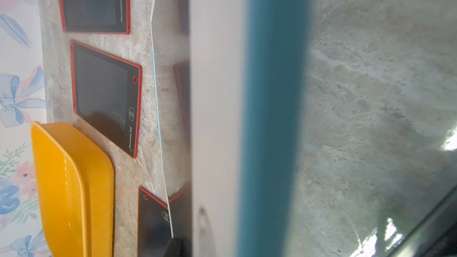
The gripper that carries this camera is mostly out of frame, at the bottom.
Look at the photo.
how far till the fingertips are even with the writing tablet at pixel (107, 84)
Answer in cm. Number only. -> 33.0
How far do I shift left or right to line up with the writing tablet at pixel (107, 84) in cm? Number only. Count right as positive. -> -17.6
